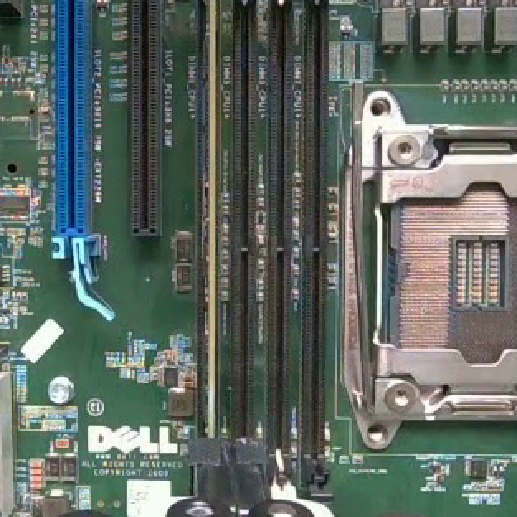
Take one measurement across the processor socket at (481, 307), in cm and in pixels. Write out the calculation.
Actual size ≈ 8.3 cm
Edges: (481, 126), (481, 418)
Size in the image = 418 - 126 = 292 px
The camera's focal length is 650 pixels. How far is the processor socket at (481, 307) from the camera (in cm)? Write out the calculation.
Depth = focal length * actual size / size in the image = 650 * 8.3 / 292 = 18.5 cm
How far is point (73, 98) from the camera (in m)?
0.18
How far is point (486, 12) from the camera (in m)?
0.18
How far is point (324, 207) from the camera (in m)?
0.18
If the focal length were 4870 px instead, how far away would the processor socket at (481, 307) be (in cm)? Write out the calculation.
Depth = focal length * actual size / size in the image = 4870 * 8.3 / 292 = 138.4 cm
